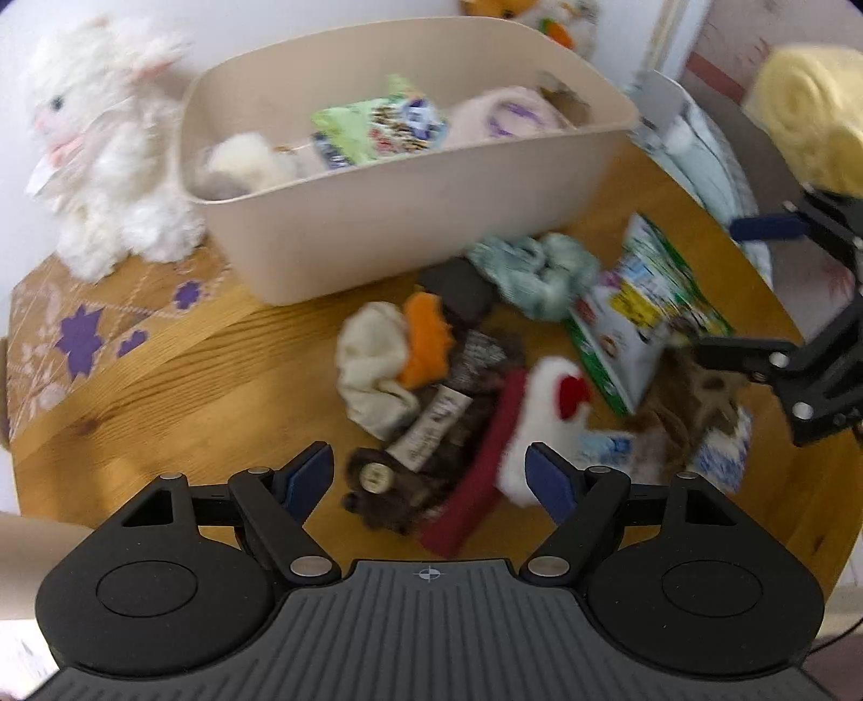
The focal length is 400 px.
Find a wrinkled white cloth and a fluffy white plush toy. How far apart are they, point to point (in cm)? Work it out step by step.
Wrinkled white cloth: at (372, 349), depth ≈ 21.5 cm
Fluffy white plush toy: at (136, 191), depth ≈ 22.3 cm
Difference in the image plane ≈ 22.7 cm
Depth difference = 22.3 - 21.5 = 0.8 cm
Total distance = √(difference in the image plane² + depth difference²) = √(22.7² + 0.8²) = 22.7 cm
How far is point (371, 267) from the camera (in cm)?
25.2
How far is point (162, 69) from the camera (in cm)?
18.1
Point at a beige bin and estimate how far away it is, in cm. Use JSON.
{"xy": [328, 232], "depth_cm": 20.8}
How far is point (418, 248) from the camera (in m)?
0.252
